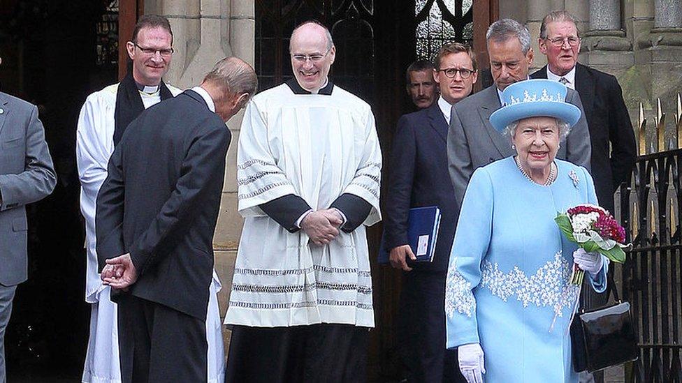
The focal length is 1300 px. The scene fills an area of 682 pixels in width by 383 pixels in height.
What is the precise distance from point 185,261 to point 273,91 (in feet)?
4.45

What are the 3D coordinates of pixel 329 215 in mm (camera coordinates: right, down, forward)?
(-55, 114, 6246)

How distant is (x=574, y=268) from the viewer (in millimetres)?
4949

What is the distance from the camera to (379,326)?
9.81 metres

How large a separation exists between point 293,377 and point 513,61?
6.26ft

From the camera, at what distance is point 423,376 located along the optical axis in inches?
277

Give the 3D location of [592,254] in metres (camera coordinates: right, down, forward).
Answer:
(0.94, 0.24, 4.88)

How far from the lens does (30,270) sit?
11.3 metres

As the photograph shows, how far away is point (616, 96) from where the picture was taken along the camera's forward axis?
6969mm

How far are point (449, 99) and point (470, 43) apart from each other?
106 inches

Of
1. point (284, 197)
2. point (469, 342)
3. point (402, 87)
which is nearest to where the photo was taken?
point (469, 342)

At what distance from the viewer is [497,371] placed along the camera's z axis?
492cm

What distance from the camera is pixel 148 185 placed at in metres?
5.58

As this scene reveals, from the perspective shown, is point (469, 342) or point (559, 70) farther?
point (559, 70)

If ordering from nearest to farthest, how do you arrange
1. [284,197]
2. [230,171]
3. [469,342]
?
[469,342] < [284,197] < [230,171]

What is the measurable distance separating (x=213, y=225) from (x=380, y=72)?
4352mm

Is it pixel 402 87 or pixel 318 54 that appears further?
pixel 402 87

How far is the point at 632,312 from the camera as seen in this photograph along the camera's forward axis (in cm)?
720

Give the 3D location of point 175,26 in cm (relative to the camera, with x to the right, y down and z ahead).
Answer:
(-104, -103, 813)

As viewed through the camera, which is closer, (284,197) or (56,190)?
(284,197)

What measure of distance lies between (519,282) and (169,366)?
1572mm

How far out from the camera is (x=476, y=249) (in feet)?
16.2

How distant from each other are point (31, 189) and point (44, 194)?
98 mm
